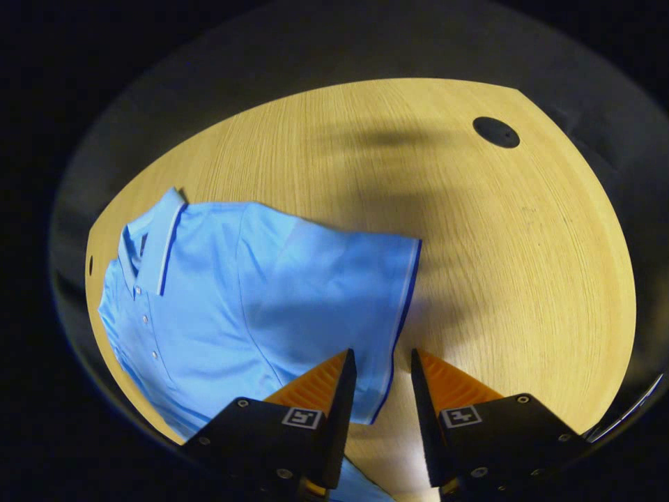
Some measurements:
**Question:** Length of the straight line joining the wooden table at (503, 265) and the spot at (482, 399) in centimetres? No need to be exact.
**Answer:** 11

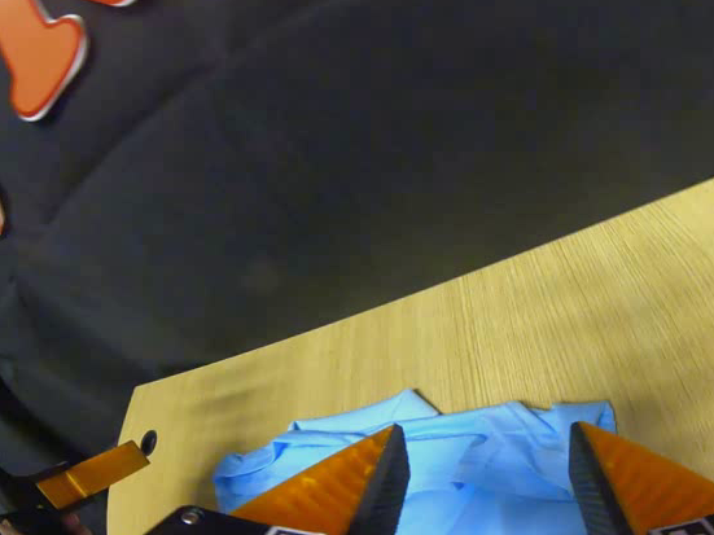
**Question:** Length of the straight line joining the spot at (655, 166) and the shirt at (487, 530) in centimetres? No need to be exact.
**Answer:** 33

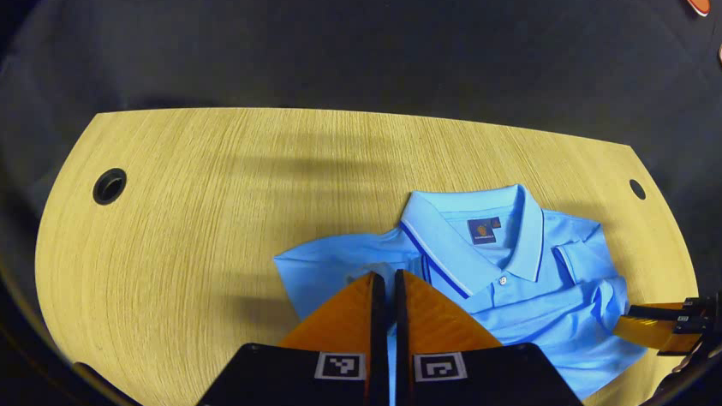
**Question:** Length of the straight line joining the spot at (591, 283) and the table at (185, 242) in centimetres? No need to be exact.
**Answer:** 43

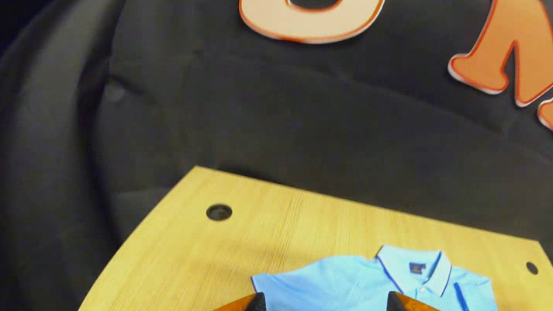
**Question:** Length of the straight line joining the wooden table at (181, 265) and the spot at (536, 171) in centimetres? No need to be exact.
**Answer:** 79

